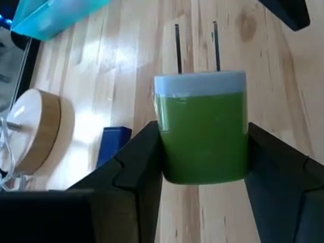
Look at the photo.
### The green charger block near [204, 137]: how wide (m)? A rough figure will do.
0.03 m.

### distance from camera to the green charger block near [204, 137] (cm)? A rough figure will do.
8 cm.

